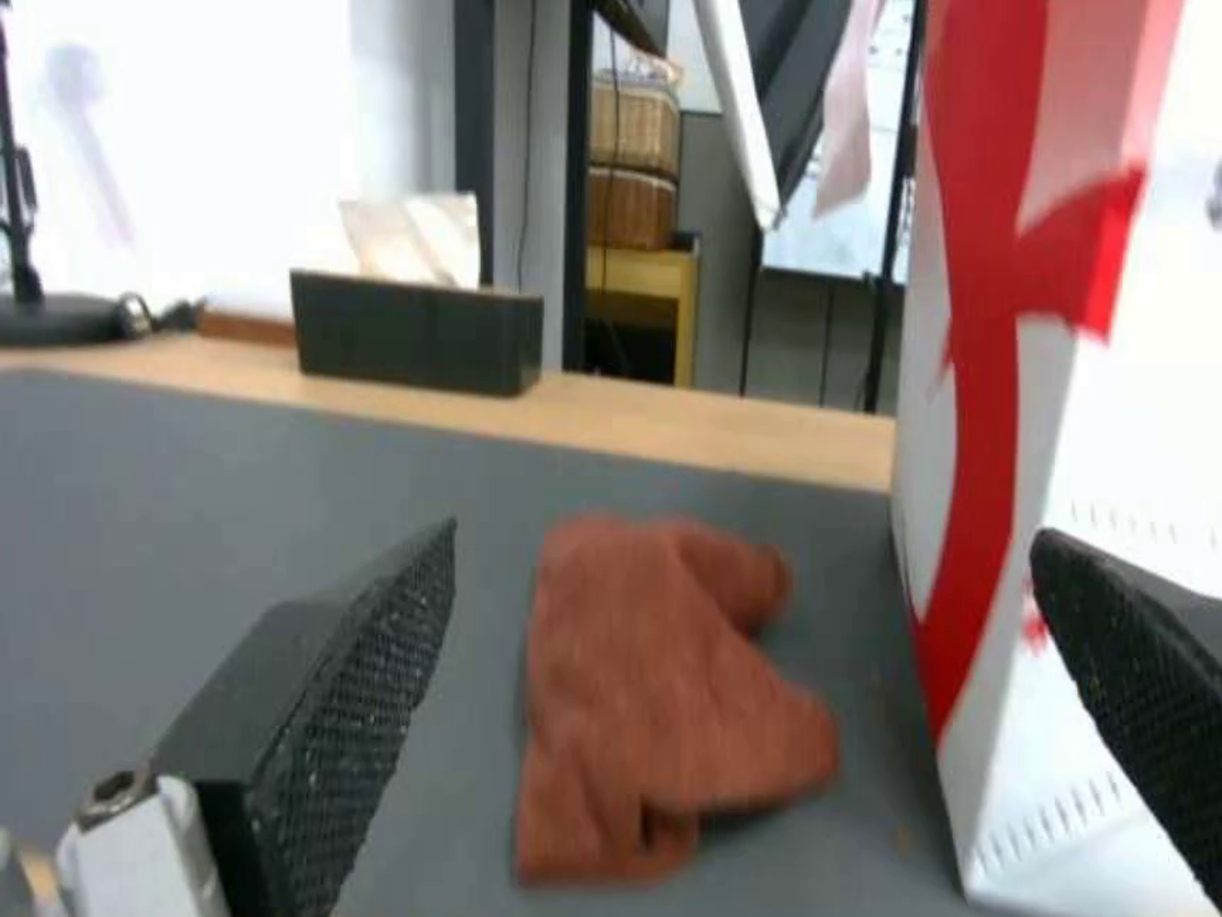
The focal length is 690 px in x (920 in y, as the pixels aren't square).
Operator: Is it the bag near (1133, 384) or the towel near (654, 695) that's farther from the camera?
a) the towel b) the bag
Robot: a) the towel
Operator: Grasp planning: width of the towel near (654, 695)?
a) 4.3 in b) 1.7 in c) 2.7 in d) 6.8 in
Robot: a) 4.3 in
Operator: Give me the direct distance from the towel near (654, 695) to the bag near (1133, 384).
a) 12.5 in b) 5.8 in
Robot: b) 5.8 in
